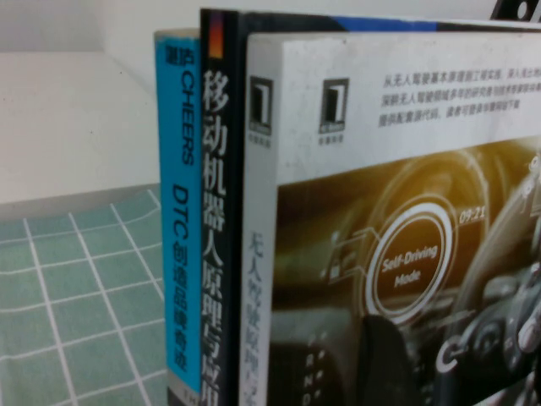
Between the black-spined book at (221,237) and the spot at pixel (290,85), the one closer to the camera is the spot at pixel (290,85).
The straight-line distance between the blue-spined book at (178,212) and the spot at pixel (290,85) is 2.1 in.
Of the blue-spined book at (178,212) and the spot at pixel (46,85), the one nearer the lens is the blue-spined book at (178,212).
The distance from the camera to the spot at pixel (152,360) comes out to 13.3 in.
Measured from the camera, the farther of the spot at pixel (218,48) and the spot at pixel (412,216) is the spot at pixel (412,216).
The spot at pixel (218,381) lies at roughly 5.4 in from the camera.
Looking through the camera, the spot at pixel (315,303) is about 4.9 in away.
